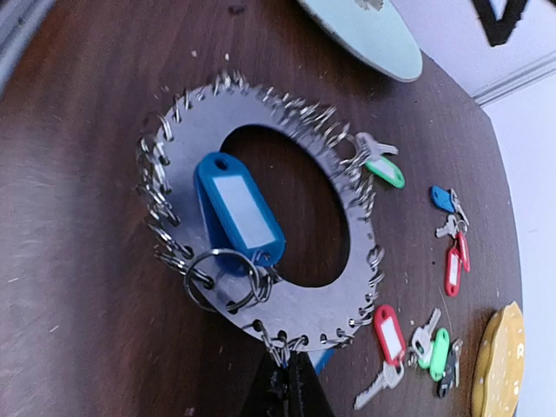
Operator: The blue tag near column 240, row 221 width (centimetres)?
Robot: 2.8 cm.
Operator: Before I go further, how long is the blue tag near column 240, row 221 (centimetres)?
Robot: 5.3 cm.
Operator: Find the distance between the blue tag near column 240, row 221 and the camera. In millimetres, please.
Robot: 120 mm.
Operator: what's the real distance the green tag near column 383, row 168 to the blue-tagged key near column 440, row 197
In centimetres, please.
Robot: 9.7 cm.
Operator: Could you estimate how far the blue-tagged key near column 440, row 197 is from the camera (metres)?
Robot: 0.267 m.
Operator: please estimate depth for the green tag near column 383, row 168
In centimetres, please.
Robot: 21.8 cm.
